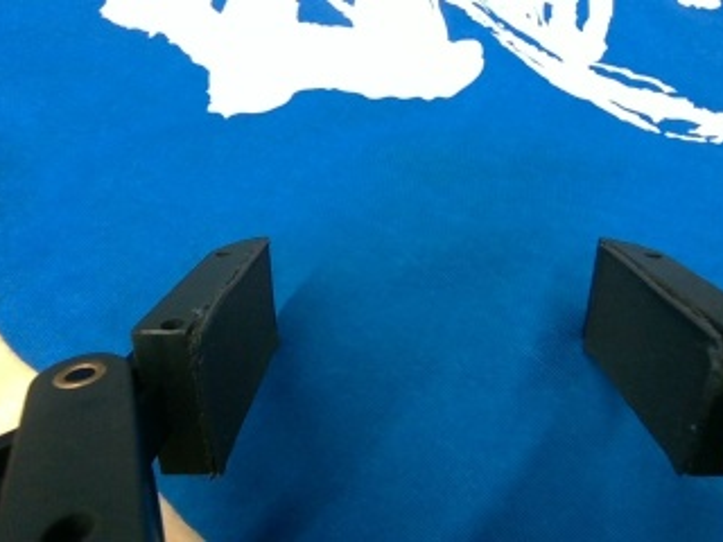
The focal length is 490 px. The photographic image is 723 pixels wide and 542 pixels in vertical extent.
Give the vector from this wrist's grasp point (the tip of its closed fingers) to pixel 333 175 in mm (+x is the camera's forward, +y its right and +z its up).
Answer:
(5, -24, 24)

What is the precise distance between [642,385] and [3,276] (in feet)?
0.412

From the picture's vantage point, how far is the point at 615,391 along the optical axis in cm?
9.0

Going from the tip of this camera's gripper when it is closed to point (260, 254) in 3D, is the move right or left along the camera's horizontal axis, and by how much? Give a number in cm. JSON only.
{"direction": "left", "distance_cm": 3.5}

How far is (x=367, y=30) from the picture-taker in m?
0.140

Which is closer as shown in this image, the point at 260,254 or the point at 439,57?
the point at 260,254

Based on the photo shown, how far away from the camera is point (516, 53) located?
0.436ft

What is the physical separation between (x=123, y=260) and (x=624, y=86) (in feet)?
0.428

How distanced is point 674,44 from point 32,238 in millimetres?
171

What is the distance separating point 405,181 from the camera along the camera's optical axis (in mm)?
113

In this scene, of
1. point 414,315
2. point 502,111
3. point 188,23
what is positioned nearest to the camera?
point 414,315

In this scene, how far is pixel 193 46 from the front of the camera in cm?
13.9

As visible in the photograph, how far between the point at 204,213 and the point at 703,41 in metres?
0.143

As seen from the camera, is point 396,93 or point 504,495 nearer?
point 504,495

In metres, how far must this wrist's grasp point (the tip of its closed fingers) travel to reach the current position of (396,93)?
0.052

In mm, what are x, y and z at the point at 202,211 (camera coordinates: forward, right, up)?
(113, -36, 13)

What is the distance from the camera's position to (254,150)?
12.0 cm

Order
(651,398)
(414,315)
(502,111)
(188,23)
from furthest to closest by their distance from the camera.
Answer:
(188,23) > (502,111) > (414,315) > (651,398)

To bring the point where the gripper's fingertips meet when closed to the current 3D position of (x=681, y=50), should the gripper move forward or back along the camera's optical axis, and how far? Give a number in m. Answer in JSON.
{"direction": "forward", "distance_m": 0.020}

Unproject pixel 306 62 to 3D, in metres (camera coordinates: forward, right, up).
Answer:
(0.135, -0.015, 0.057)

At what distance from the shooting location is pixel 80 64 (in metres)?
0.136

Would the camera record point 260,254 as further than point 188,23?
No

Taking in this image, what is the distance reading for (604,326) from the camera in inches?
3.43

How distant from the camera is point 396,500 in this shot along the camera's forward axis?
0.279ft

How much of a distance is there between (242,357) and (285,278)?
0.026 metres

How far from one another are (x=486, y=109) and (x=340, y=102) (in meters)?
0.038

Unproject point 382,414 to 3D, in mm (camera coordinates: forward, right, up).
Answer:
(92, 4, -27)
